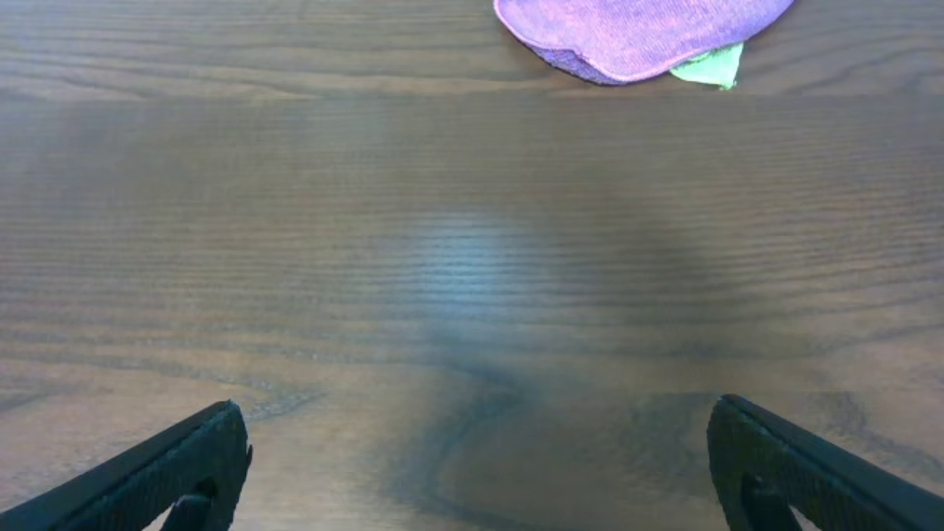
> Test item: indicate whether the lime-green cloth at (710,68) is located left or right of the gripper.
Right
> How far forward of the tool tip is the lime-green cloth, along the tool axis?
Roughly 246 millimetres
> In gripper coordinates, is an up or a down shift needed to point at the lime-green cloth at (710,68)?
Up
